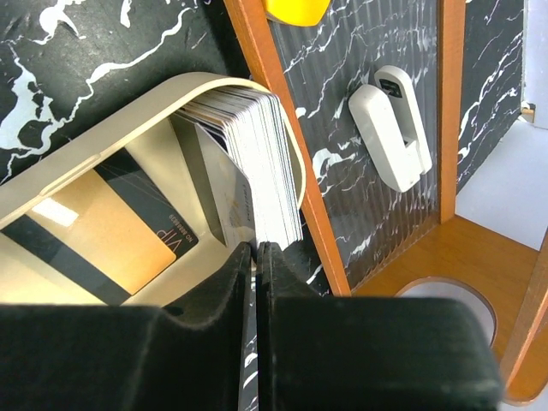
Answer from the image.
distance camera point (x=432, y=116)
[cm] Approximately 31.7 centimeters
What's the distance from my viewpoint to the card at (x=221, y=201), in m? Approximately 0.168 meters
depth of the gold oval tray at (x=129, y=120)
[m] Approximately 0.142 meters
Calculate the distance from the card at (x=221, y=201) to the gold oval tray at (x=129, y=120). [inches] Approximately 2.2 inches
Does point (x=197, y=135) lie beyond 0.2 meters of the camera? No
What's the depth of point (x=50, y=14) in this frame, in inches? Approximately 5.3 inches
